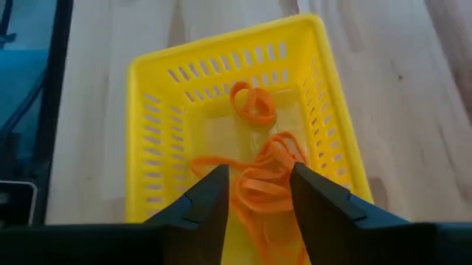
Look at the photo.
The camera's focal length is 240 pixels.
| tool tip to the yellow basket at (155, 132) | 3.0 inches |
